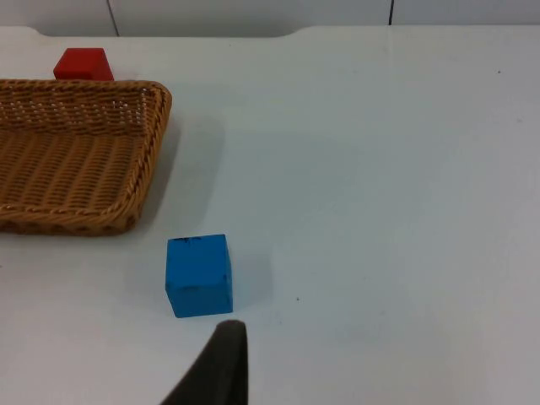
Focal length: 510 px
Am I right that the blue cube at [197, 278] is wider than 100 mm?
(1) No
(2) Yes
(1) No

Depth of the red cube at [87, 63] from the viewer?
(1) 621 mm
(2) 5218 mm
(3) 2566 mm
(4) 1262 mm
(1) 621 mm

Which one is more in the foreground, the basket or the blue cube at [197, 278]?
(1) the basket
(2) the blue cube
(2) the blue cube

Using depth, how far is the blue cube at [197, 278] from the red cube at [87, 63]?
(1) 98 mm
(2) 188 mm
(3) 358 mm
(3) 358 mm

